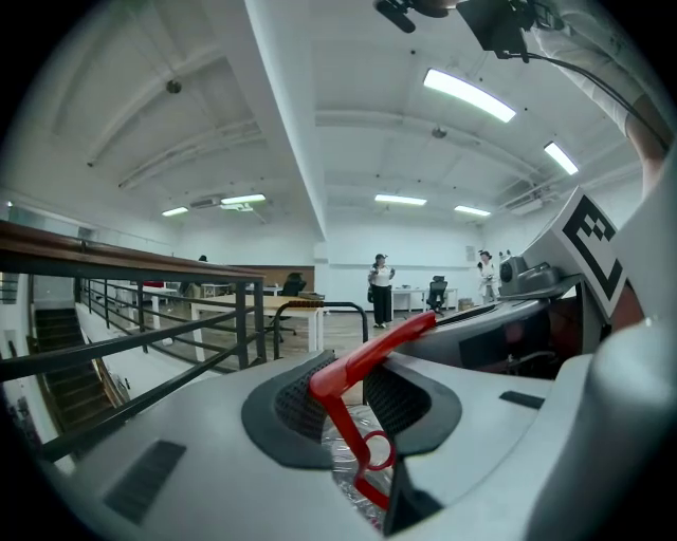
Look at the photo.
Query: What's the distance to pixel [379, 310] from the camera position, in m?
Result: The camera is 3.33 meters from pixel [379, 310].
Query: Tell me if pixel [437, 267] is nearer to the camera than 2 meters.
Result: no
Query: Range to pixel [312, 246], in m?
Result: Roughly 4.72 meters from the viewpoint.
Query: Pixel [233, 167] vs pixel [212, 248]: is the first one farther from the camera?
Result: no
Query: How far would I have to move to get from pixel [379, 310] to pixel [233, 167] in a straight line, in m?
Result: 4.58 meters
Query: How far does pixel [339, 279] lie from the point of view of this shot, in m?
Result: Depth: 4.69 meters.
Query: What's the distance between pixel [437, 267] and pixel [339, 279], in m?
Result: roughly 3.21 meters
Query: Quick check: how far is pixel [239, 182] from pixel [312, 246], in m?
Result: Close to 2.68 meters.
